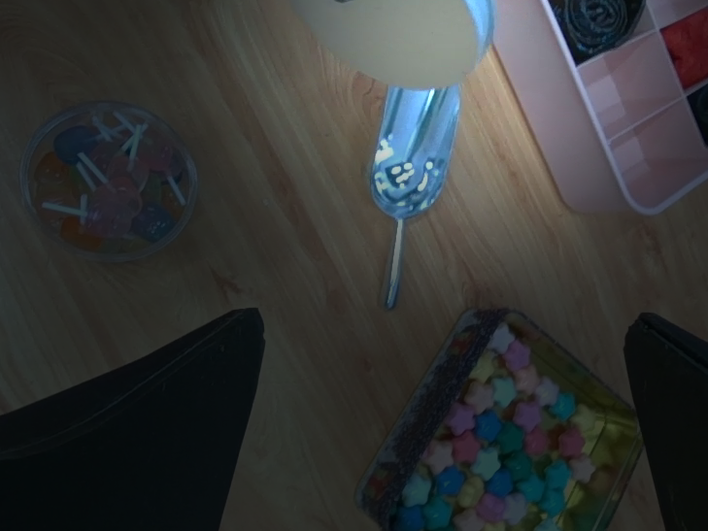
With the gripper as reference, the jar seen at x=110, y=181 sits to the left.
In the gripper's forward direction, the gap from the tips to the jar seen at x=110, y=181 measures 0.156 m.
